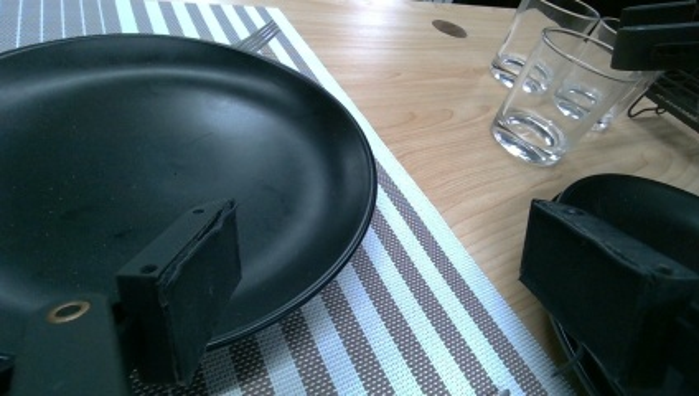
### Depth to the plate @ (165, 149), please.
19.9 centimeters

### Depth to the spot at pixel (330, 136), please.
22.3 centimeters

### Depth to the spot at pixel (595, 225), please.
8.1 centimeters

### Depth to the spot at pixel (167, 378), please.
6.7 centimeters

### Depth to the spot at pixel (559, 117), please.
26.5 centimeters

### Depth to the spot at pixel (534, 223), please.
9.3 centimeters

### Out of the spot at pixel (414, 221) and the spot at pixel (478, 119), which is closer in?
The spot at pixel (414, 221)

